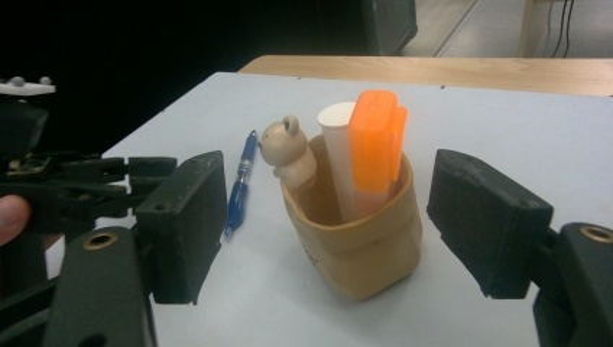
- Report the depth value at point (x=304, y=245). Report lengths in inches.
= 7
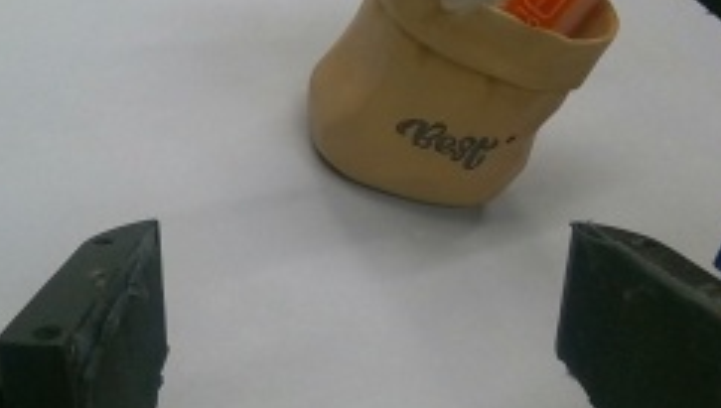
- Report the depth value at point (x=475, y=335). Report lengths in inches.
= 8
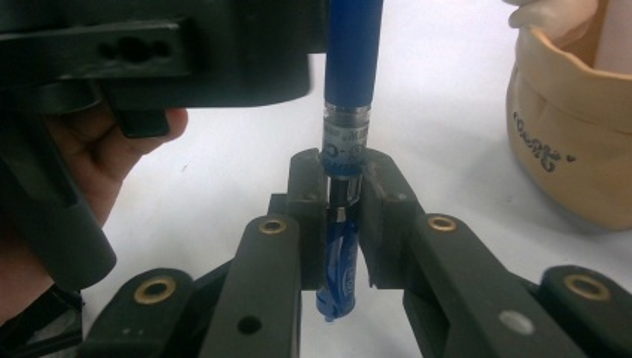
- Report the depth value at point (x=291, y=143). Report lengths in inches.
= 10
